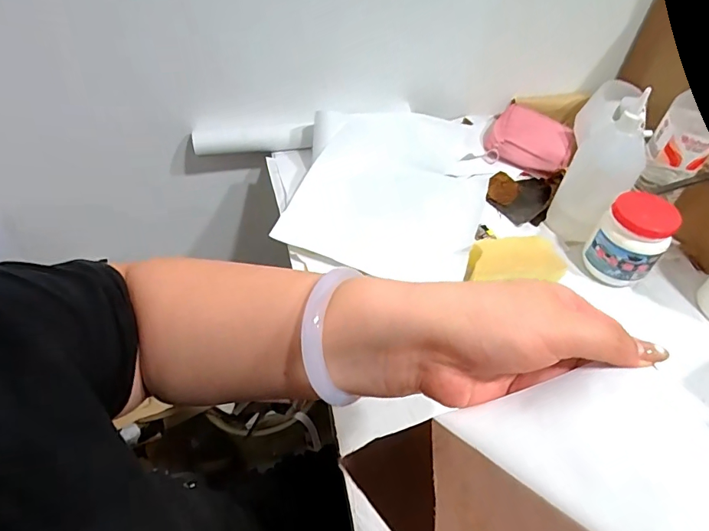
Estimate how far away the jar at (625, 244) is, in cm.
56.0
